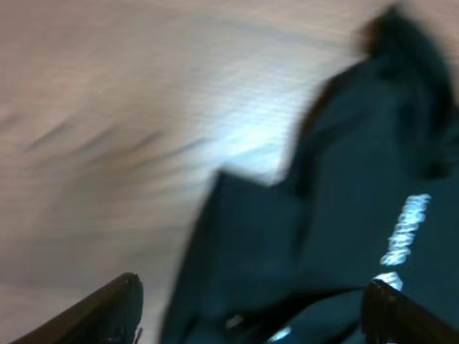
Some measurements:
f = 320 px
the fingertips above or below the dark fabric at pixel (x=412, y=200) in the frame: below
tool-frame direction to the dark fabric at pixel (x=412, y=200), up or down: down
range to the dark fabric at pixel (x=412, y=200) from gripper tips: 227 mm
